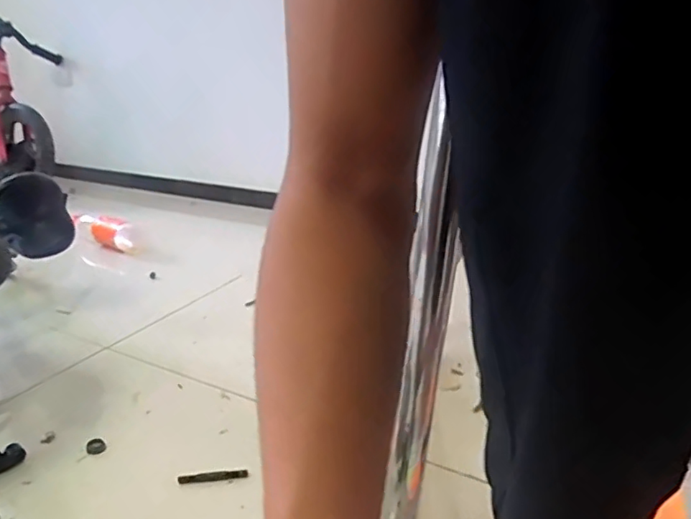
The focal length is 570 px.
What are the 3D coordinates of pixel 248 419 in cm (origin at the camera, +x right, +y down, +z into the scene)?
(-11.5, 18.9, 65.4)

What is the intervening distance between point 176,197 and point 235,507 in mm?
1307

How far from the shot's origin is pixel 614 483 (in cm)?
20.7

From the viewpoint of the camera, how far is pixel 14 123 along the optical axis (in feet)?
5.118

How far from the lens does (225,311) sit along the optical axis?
0.932 meters

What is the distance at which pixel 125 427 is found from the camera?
24.93 inches

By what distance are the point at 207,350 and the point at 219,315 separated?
110mm

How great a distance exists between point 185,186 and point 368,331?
61.88 inches

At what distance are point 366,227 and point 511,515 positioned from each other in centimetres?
13.6

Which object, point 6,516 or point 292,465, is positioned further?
point 6,516

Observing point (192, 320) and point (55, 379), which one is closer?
point (55, 379)

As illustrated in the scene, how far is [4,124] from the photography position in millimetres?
1544

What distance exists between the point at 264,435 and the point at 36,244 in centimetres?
77.8

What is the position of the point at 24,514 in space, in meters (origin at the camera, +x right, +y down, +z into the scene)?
(-0.305, 0.242, 0.494)

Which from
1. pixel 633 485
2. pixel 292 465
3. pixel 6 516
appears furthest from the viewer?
pixel 6 516

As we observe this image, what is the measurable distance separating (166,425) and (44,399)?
166 millimetres

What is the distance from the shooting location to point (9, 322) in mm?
889

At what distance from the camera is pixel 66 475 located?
1.806 feet

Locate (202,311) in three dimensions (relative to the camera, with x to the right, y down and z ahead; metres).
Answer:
(-0.239, 0.087, 0.927)

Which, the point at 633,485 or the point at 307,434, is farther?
the point at 307,434

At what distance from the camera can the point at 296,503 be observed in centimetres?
23.2

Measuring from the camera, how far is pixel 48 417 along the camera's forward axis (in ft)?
2.061

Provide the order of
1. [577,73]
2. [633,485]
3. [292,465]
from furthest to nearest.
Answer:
[577,73], [292,465], [633,485]
